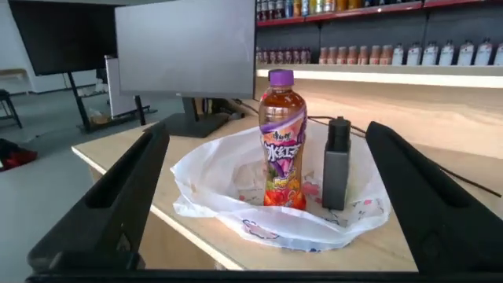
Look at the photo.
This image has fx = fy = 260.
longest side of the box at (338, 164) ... 6 inches.
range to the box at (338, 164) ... 15 inches.
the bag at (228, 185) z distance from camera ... 19 inches.
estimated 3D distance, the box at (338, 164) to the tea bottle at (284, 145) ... 4 inches.
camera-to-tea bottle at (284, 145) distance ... 13 inches.
